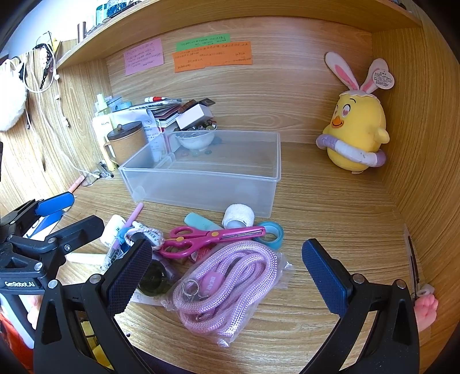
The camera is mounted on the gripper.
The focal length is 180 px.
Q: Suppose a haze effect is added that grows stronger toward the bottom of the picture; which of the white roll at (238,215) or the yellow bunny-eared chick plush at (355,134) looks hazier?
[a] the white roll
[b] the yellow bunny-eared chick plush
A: [a] the white roll
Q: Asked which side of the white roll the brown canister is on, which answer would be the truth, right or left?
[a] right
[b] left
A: [b] left
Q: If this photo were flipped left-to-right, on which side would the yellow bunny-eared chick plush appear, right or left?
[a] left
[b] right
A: [a] left
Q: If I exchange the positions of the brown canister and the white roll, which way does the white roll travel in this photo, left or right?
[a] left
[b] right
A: [a] left
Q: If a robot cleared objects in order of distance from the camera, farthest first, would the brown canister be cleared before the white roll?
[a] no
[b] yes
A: [b] yes
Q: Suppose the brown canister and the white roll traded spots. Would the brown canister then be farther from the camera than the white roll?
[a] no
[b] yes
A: [a] no
